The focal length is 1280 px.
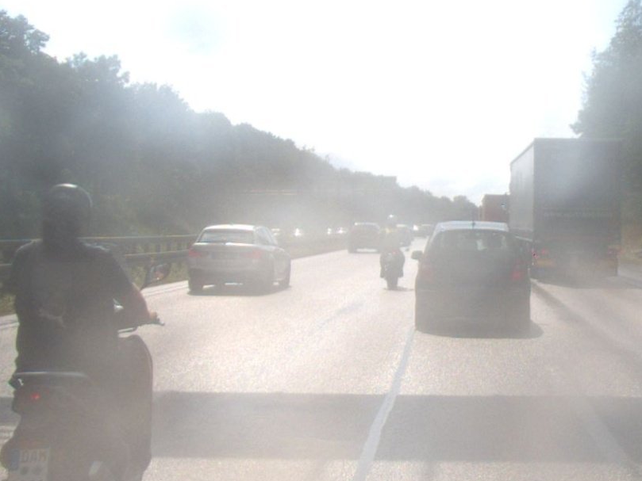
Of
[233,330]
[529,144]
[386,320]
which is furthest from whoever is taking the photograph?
[529,144]

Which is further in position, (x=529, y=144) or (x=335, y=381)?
(x=529, y=144)

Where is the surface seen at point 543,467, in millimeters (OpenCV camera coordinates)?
(1418, 1389, 8096)

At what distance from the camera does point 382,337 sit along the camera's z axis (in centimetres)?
1775

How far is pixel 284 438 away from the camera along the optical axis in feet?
30.8

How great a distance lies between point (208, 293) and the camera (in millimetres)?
28778

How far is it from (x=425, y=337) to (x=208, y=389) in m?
6.37

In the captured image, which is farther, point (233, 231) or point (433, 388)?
point (233, 231)

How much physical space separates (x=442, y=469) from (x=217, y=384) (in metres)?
4.76

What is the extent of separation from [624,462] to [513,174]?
28.4 metres

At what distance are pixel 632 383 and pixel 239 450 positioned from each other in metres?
4.87

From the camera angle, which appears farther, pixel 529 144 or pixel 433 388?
pixel 529 144

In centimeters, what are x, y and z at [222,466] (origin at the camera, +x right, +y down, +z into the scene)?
(-61, 136, 827)

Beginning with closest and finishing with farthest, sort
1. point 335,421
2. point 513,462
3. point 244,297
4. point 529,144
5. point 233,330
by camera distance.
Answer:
point 513,462 → point 335,421 → point 233,330 → point 244,297 → point 529,144

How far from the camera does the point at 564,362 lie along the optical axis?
1431 centimetres

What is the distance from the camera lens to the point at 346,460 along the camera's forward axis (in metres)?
8.50

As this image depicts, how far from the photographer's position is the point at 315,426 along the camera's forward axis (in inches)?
401

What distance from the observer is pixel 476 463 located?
27.6 feet

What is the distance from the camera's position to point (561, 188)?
3618cm

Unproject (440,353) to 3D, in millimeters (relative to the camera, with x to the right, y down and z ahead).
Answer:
(1435, 1308, 15431)

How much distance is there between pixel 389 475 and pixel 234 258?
20.5 meters

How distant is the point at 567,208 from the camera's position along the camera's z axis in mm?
36177

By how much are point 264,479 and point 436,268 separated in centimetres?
1096
